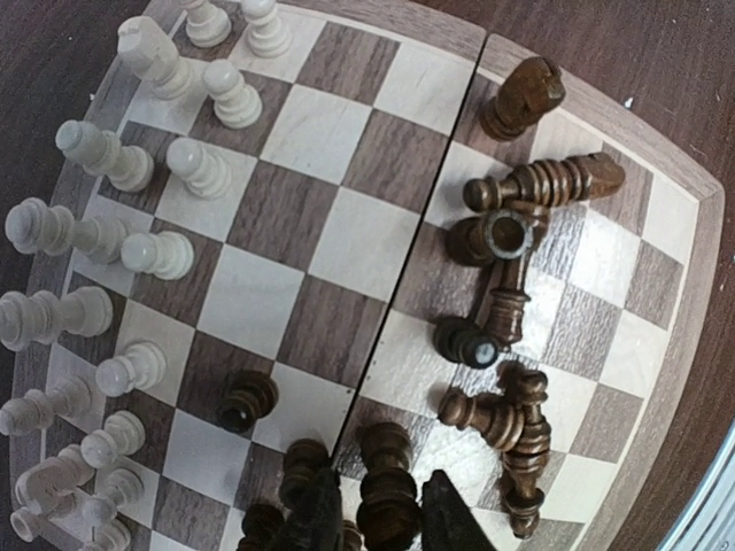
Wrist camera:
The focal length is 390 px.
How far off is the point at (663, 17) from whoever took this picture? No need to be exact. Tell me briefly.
Measured from the camera, the point at (663, 17) is 16 centimetres away.
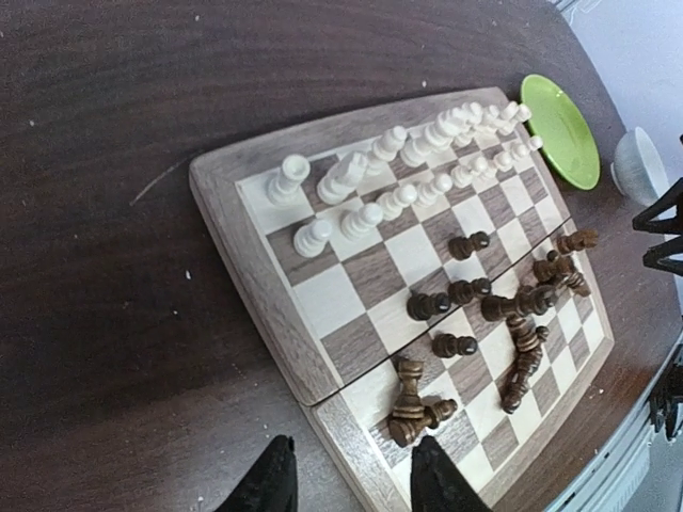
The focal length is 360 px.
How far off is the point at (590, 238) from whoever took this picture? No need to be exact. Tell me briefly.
Measured from the camera, the point at (590, 238) is 25 centimetres away.
